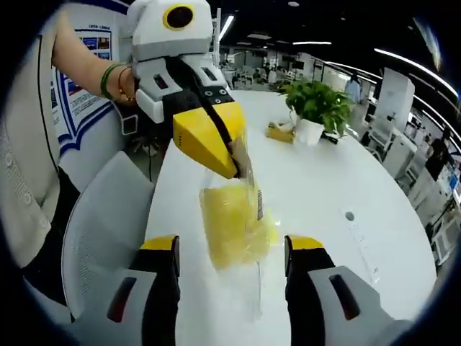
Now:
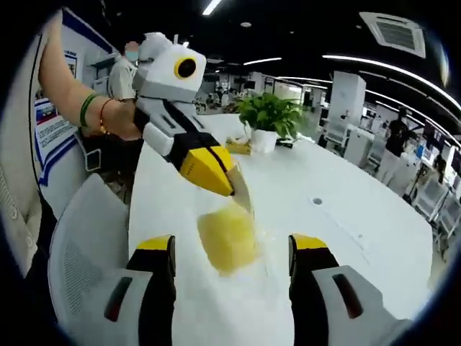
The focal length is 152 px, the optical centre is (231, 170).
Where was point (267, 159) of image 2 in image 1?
[309, 152]
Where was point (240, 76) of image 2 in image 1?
[288, 55]
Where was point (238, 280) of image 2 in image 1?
[246, 285]
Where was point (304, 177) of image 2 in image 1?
[342, 182]
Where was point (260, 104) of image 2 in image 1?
[309, 92]
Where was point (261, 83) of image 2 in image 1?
[310, 66]
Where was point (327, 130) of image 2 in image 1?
[372, 128]
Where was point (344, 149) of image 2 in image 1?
[386, 153]
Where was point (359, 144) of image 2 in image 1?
[401, 153]
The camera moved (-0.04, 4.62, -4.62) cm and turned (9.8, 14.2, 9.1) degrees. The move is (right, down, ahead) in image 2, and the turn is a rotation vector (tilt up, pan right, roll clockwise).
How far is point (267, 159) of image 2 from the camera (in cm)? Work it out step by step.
Same point in image 1: (309, 152)
Lens distortion: too large to triangulate
Depth by eye ~ 74.9 cm
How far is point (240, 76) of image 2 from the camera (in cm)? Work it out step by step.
Same point in image 1: (288, 55)
Lens distortion: too large to triangulate
Depth by eye ~ 537.2 cm
